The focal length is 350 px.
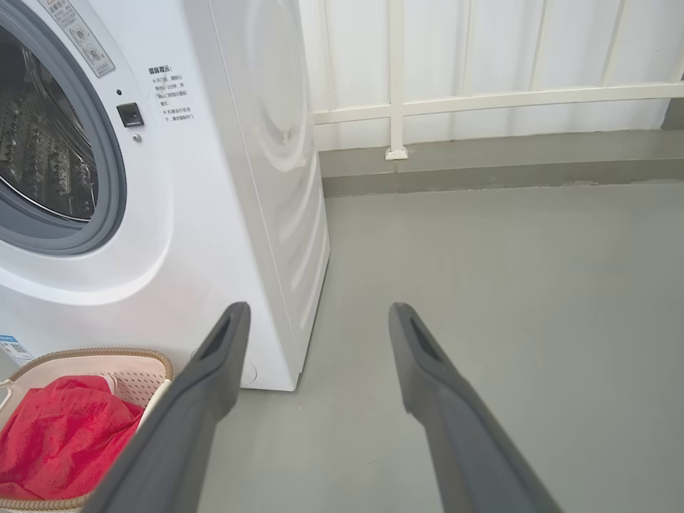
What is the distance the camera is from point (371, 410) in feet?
1.70

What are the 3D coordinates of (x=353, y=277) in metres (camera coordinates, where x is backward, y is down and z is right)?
(-0.769, 0.046, 0.026)

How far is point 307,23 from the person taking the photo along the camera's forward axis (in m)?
0.92

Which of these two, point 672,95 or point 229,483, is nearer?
point 229,483

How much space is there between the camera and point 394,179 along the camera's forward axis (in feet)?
3.35

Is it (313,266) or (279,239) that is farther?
(313,266)

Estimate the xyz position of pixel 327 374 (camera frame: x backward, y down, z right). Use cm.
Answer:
(-57.4, 19.3, -2.3)

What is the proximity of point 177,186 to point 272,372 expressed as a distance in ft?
0.98

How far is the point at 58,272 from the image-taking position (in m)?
0.46

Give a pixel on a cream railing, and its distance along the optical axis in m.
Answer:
(394,72), 0.952 m

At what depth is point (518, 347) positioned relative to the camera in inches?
23.19

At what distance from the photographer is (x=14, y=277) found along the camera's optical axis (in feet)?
1.52

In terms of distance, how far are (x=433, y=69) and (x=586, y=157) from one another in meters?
0.47

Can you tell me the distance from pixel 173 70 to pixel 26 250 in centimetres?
36.8

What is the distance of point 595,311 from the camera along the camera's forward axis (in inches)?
25.03

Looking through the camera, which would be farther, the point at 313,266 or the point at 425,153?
the point at 425,153

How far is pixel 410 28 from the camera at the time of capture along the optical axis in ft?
3.09

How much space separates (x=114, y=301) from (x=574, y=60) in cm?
120.7
